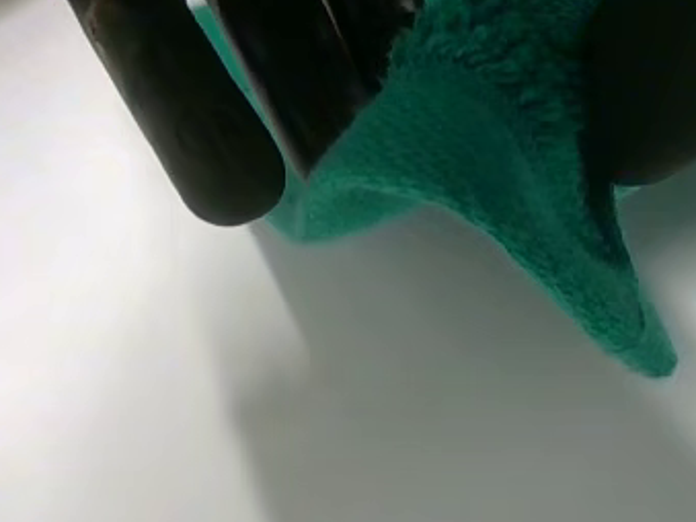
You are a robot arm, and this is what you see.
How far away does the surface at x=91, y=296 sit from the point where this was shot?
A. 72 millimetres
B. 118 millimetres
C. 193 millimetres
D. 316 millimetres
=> D.
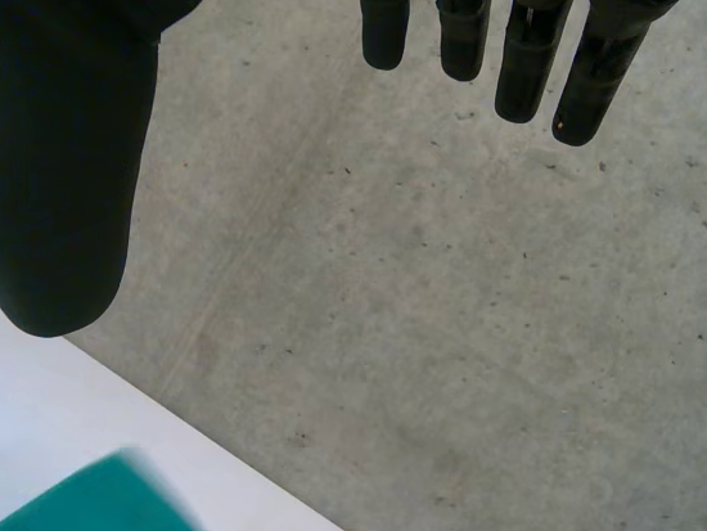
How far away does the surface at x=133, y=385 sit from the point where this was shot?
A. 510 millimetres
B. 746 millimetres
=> B.
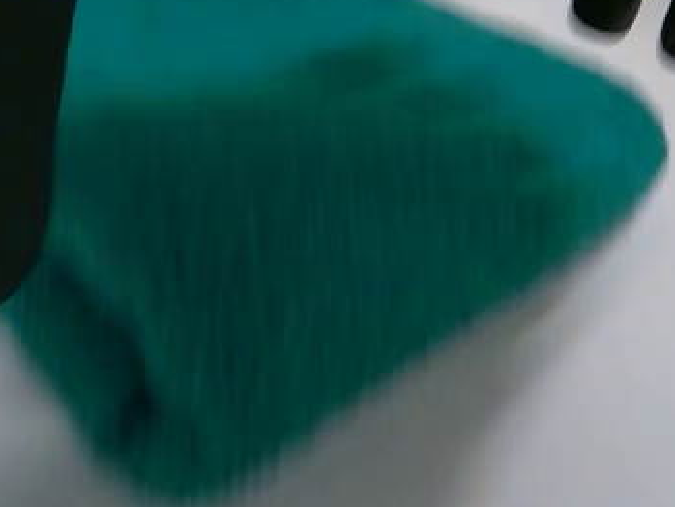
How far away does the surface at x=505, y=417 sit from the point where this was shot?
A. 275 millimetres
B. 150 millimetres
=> A.
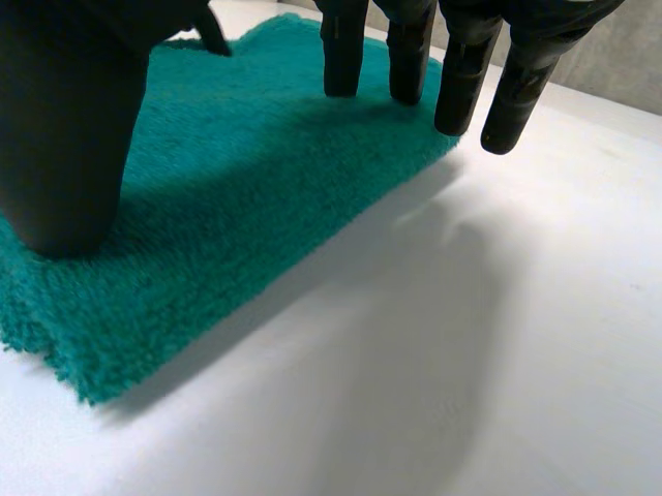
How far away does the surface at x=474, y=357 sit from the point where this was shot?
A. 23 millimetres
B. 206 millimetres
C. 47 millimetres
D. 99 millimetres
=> B.
